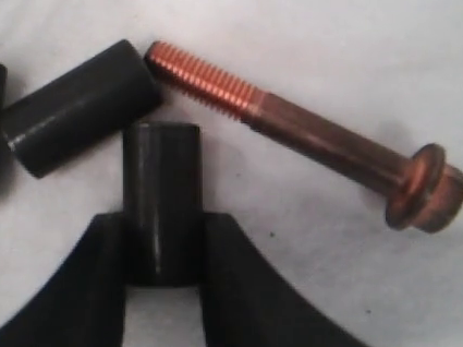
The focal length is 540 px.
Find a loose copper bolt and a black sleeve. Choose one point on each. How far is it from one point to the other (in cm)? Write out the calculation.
Loose copper bolt: pixel (307, 139), depth: about 11.0 cm
Black sleeve: pixel (161, 166), depth: about 10.8 cm
Gap across the image: about 3.0 cm
Depth gap = 11.0 - 10.8 = 0.2 cm
Straight-line distance = sqrt(gap across the image^2 + depth gap^2) = sqrt(3.0^2 + 0.2^2) = 3.0 cm
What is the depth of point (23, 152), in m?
0.11
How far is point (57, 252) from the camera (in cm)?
11.8
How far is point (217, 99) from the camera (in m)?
0.11
